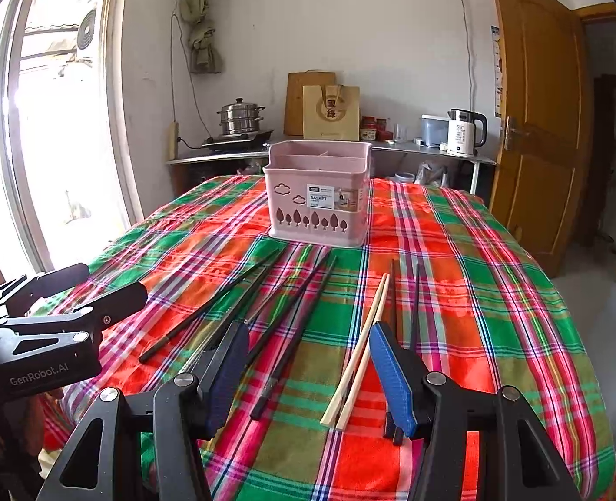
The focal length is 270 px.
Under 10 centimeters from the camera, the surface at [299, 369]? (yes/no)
no

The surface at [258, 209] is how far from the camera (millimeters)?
approx. 512 millimeters

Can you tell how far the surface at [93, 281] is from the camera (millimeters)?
approx. 319 millimeters

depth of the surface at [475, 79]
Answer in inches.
approx. 47.2 inches

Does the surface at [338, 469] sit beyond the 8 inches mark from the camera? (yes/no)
no

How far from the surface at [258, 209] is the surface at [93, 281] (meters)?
approx. 0.334 meters

